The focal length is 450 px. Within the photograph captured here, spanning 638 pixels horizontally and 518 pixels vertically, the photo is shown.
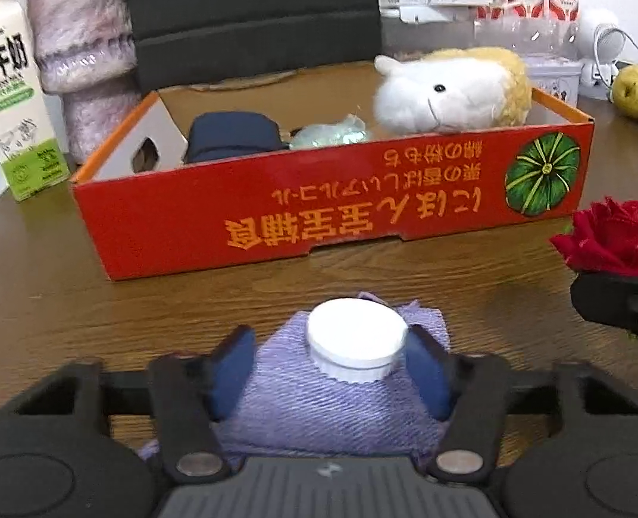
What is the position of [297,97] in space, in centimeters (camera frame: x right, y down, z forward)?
(-2.3, -16.3, 42.9)

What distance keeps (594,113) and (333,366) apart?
0.492 meters

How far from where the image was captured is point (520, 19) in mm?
460

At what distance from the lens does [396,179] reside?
244 millimetres

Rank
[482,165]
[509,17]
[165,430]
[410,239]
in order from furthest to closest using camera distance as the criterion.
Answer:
[509,17] > [410,239] > [482,165] > [165,430]

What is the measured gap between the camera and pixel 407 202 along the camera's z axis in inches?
10.01

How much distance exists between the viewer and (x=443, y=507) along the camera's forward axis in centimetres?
5.1

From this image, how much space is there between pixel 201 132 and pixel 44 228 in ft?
0.581

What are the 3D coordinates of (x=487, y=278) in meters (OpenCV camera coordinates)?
(0.094, 0.012, 0.237)

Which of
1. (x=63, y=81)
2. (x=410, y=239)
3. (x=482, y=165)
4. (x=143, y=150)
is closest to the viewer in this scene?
(x=482, y=165)

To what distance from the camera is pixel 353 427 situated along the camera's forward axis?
0.150 metres

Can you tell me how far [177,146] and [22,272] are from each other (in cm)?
19.6

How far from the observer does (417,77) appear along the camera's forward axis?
0.765 ft

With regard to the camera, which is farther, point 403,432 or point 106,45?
point 106,45

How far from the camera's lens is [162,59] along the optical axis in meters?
0.400

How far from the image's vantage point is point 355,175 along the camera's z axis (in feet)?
0.787

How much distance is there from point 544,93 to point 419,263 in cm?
17.1

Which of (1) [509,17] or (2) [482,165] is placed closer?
(2) [482,165]

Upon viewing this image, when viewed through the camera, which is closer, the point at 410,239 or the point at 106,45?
the point at 410,239

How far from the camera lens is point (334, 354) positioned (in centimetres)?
16.9

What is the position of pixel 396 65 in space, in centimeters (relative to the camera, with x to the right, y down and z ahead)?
(4.5, -11.4, 24.1)

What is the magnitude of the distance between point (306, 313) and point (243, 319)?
0.039m

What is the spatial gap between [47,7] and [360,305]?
426 millimetres
